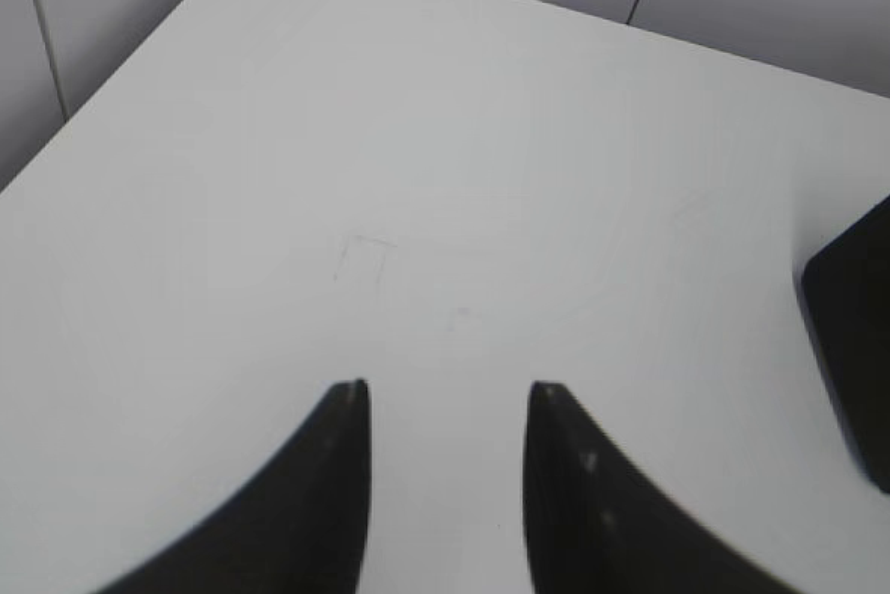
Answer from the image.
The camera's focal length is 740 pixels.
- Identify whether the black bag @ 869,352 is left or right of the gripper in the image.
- Right.
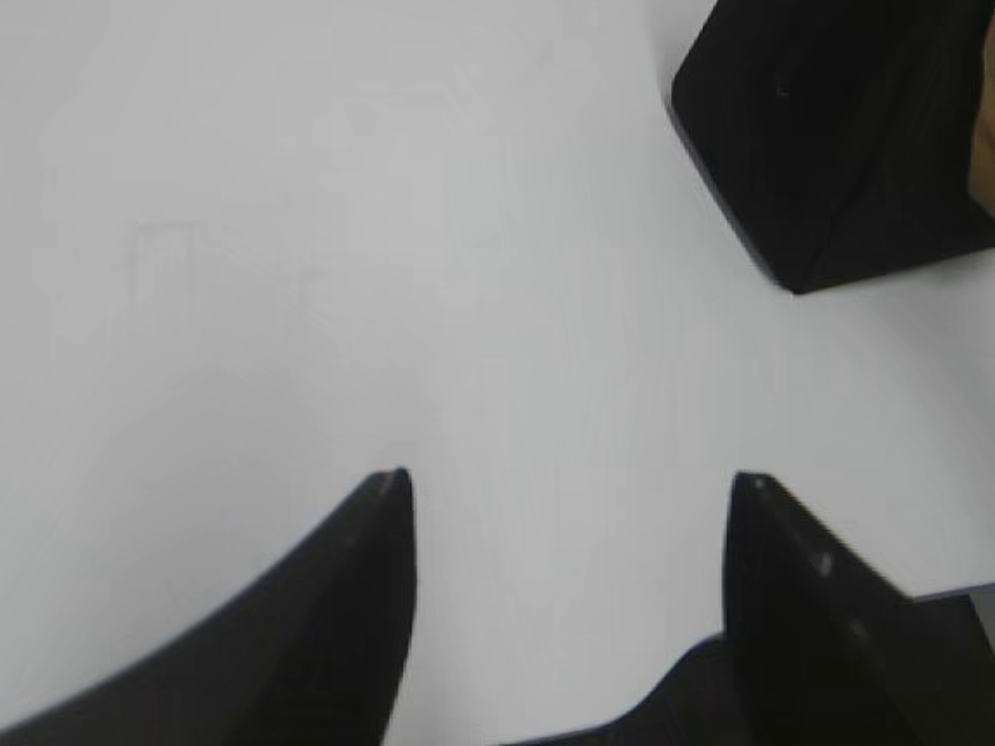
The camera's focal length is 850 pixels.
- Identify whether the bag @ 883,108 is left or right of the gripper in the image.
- Right.
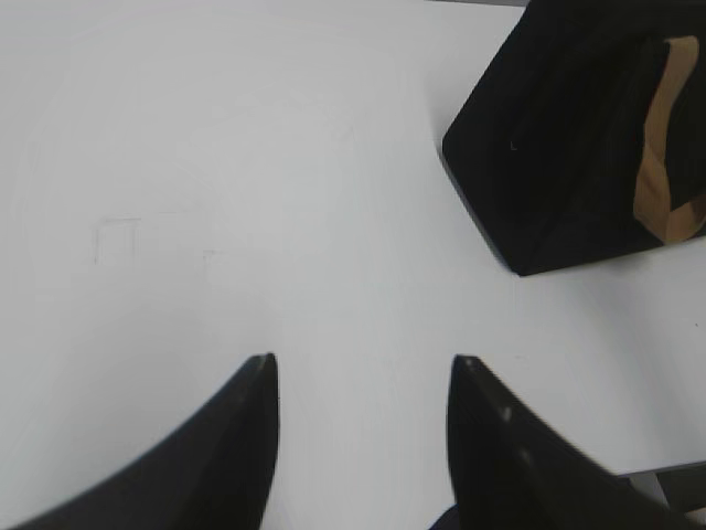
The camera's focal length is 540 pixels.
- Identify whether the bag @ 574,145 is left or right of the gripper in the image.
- Right.
